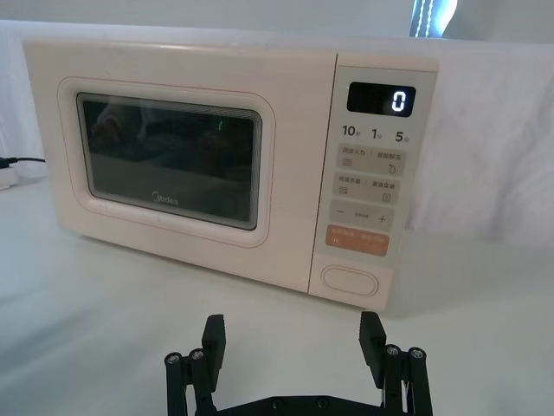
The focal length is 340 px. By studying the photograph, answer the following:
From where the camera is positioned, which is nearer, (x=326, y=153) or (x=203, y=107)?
(x=326, y=153)

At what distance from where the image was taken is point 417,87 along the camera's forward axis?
26.9 centimetres

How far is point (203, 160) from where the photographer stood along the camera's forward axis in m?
0.360

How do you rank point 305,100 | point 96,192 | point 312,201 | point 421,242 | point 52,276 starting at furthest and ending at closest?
point 421,242 → point 96,192 → point 52,276 → point 312,201 → point 305,100

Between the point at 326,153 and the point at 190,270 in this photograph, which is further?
the point at 190,270

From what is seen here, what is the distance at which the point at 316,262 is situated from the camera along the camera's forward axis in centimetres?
35.1

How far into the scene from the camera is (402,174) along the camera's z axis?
0.968ft

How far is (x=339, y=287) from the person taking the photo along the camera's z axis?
0.353 meters

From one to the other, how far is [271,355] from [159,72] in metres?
0.286

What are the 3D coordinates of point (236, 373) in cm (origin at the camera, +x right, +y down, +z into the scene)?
(-3.5, 13.2, 28.0)

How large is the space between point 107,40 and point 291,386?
364 millimetres

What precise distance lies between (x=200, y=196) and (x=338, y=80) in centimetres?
18.9

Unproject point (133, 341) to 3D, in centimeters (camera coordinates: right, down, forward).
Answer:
(-13.1, 11.5, 30.5)

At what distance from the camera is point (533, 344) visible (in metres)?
0.338

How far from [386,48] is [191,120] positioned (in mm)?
398

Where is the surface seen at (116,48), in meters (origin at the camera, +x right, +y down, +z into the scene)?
(-0.161, -0.162, 0.333)

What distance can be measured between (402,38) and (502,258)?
39.1 cm

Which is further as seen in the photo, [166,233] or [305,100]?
[166,233]

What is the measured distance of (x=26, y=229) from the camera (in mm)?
493

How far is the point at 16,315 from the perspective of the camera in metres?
0.324

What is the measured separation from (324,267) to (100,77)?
0.999 ft

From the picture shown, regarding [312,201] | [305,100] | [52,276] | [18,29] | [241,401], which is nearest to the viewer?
[241,401]

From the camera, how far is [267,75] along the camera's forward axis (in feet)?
0.992
